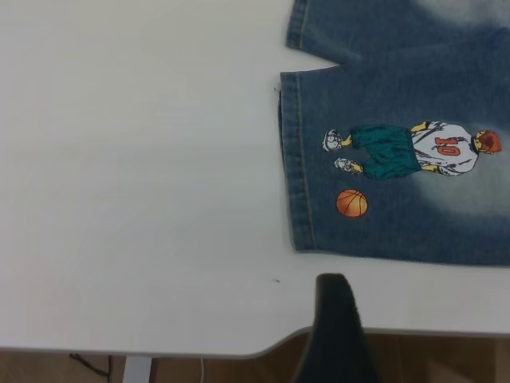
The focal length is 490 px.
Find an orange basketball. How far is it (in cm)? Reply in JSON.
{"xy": [351, 203], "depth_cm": 43.5}
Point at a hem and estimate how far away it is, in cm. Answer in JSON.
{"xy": [291, 125], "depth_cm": 48.3}
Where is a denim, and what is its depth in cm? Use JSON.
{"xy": [415, 67], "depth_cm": 48.2}
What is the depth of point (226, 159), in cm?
47.6
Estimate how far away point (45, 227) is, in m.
0.449
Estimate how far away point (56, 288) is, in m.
0.418
